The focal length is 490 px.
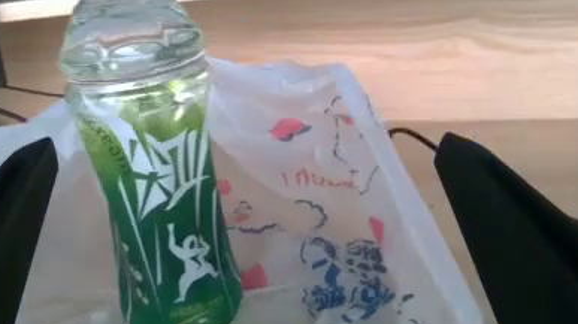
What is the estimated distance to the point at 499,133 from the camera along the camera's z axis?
20.62 inches

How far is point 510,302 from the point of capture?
9.9cm

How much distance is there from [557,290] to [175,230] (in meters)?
0.181

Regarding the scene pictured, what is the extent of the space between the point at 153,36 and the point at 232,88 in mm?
142

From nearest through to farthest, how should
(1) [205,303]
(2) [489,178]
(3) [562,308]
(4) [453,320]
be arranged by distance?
(3) [562,308]
(2) [489,178]
(4) [453,320]
(1) [205,303]

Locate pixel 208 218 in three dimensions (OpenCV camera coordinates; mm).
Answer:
(-42, 29, 252)

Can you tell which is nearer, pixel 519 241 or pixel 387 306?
pixel 519 241

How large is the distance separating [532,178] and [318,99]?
0.694 ft

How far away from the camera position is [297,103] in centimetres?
36.2

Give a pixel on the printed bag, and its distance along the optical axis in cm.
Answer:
[351,275], 32.2 cm

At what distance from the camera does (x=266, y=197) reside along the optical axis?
1.292ft

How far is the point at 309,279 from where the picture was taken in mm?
326

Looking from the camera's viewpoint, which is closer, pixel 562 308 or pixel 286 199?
pixel 562 308

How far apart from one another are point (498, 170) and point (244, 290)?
233 mm

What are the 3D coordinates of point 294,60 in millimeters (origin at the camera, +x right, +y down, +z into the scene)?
(5, -111, 550)

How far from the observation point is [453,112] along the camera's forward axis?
555 mm

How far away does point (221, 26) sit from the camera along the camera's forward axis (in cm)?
53.9

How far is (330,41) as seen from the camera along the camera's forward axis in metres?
0.536

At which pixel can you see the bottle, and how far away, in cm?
(165, 215), 23.2 cm
